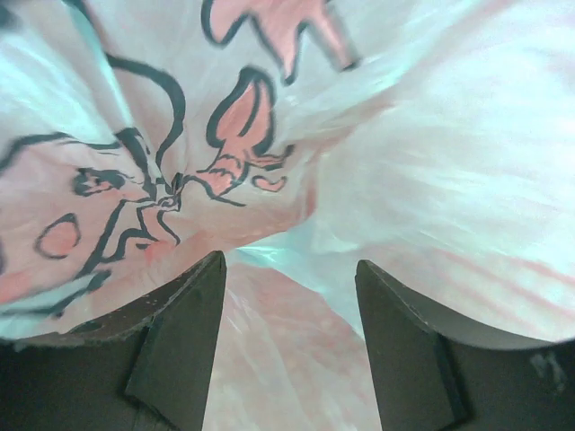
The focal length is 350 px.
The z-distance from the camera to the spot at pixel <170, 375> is 9 cm.
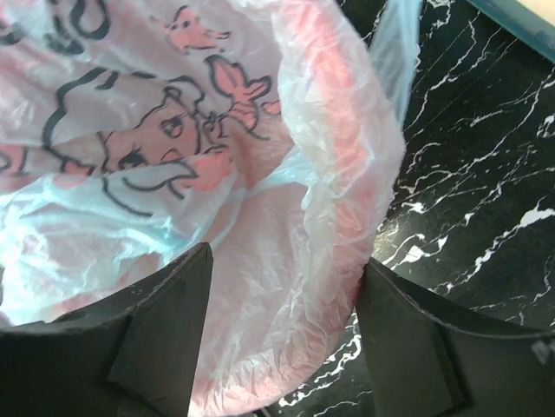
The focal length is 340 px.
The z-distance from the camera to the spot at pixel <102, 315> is 8 cm.
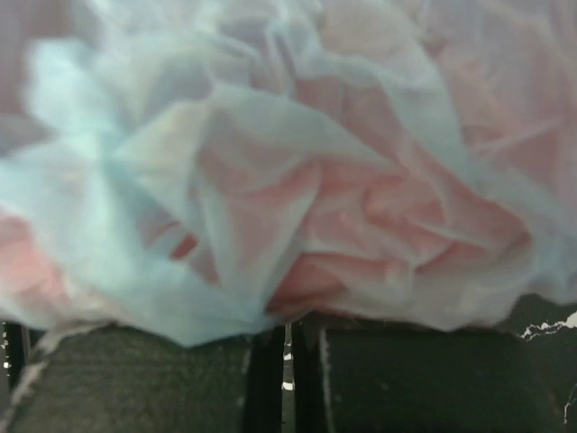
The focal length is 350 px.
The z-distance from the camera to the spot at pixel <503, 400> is 3 cm.
